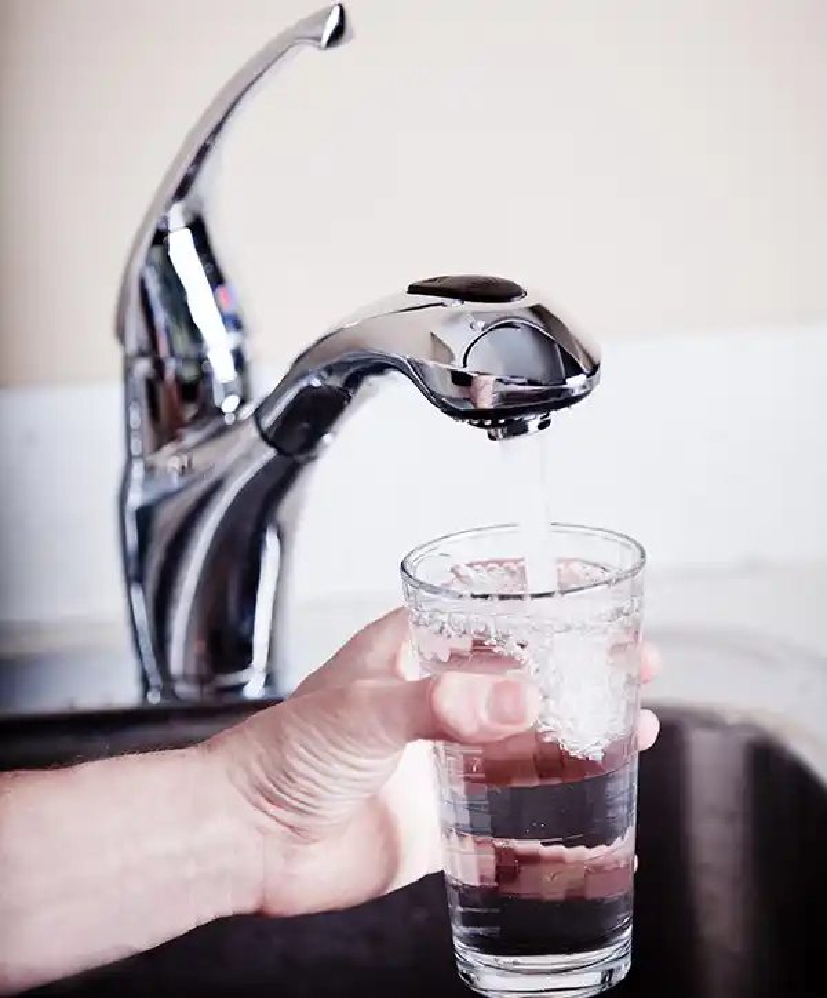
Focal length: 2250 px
> Estimate how far from the lens the clear glass tumbler is. [centimeters] Roughly is fine.
Close to 71 cm.
> How long is the clear glass tumbler in actual size (centimeters)? Roughly is fine.
I'd guess 15 cm.
